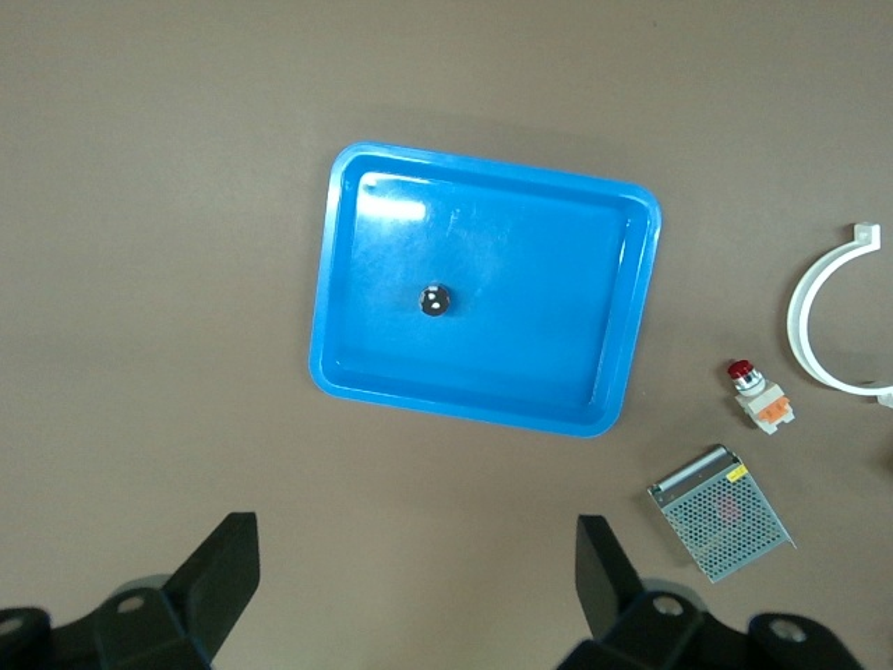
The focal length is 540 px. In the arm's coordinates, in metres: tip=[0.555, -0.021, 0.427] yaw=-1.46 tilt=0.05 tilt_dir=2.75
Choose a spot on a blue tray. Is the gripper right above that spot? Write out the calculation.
Blue tray: pixel (537, 257)
Going straight down, the gripper lands at: (452, 344)
Gap right in the picture: about 0.093 m
Gap up in the picture: about 0.093 m
Picture right, in the arm's axes = (cos(yaw), sin(yaw)) = (cos(-1.46), sin(-1.46)) = (0.111, -0.994)
Picture up, in the arm's axes = (-sin(yaw), cos(yaw)) = (0.994, 0.111)
Move = gap right * picture right + gap up * picture up = 0.093 * (0.111, -0.994) + 0.093 * (0.994, 0.111) = (0.103, -0.082) m
New position = tip + move = (0.555, -0.021) + (0.103, -0.082) = (0.658, -0.103) m
Length of the move = sqrt(0.103^2 + (-0.082)^2) = 0.132 m
Lined up (within 0.02 m)? 0.132 >= 0.02, so no
